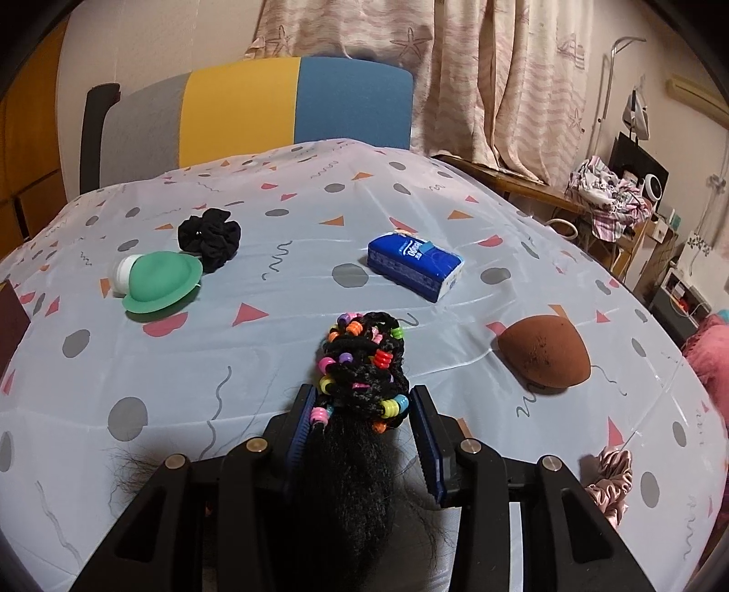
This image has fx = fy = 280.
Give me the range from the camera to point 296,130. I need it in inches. 27.5 in
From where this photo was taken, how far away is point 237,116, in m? 0.626 m
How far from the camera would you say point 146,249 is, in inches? 9.4 in
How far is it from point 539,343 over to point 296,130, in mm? 859 mm
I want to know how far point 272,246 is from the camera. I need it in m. 0.262 m
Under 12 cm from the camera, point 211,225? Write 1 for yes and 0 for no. 0
